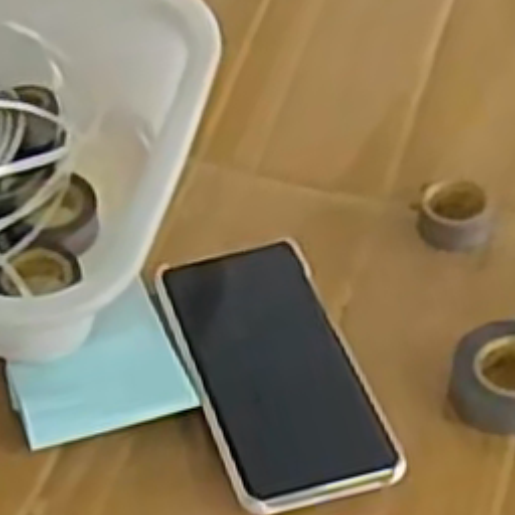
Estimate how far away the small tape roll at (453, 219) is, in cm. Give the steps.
Edge pixels: (416, 215), (491, 215)
Real size ≈ 4.0 cm
Size in pixels = 491 − 416 = 75 px
Focal length ≈ 1250 px
Distance = focal length × real size ÷ size in pixels = 1250 × 4.0 ÷ 75 = 66.7 cm
